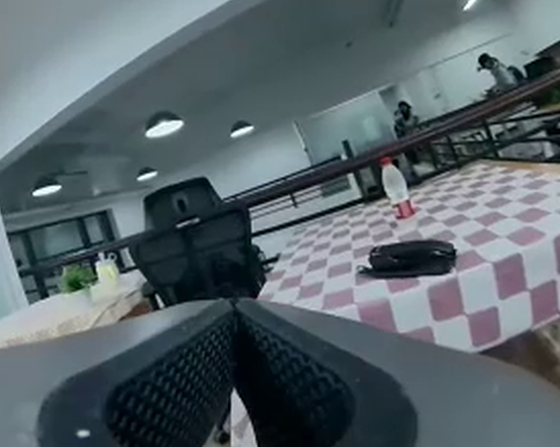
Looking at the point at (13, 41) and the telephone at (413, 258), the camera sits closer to the telephone at (413, 258).
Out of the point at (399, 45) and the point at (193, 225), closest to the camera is the point at (193, 225).
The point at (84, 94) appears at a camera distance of one hundred ninety centimetres.
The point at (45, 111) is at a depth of two hundred one centimetres.
